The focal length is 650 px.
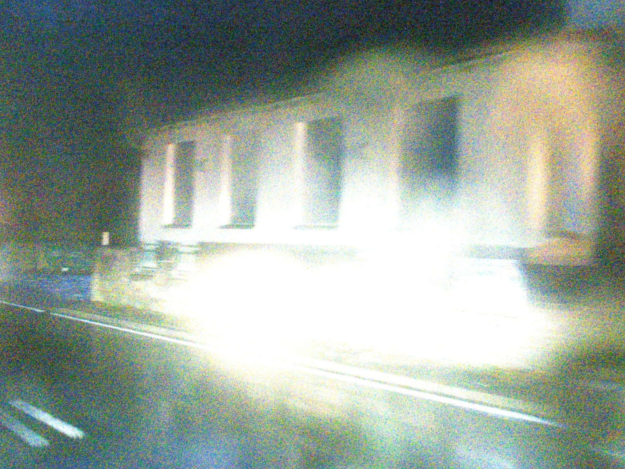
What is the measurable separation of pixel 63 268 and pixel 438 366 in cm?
2523

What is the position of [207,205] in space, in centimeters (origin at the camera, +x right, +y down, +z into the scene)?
(-225, -59, 1403)

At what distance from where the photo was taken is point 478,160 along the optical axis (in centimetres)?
909

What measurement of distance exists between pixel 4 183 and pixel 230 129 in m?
24.2

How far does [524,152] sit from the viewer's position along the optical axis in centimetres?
857

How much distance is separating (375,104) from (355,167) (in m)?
1.02

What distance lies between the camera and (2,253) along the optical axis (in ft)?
97.2

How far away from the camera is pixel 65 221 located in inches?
1178

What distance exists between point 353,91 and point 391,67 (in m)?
1.15

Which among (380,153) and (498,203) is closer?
(498,203)

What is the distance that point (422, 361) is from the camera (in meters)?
7.90

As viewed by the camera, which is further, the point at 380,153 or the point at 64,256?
the point at 64,256

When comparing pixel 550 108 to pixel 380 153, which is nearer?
pixel 550 108

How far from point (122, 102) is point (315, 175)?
2519 centimetres

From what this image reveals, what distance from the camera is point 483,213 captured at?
899cm

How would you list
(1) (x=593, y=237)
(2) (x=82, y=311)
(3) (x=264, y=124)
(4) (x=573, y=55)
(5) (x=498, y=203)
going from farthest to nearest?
(2) (x=82, y=311) > (3) (x=264, y=124) > (1) (x=593, y=237) > (5) (x=498, y=203) > (4) (x=573, y=55)

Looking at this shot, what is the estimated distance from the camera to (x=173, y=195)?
15370mm

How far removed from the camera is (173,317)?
12.3m

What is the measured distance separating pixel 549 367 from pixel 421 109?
4594mm

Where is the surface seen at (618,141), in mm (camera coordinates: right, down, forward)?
(4394, -1272, 9471)

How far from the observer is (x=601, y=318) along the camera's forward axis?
6.50m

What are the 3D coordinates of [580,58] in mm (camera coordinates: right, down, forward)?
(3726, -2325, 9151)

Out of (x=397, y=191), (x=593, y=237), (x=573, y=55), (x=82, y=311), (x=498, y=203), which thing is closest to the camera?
(x=573, y=55)
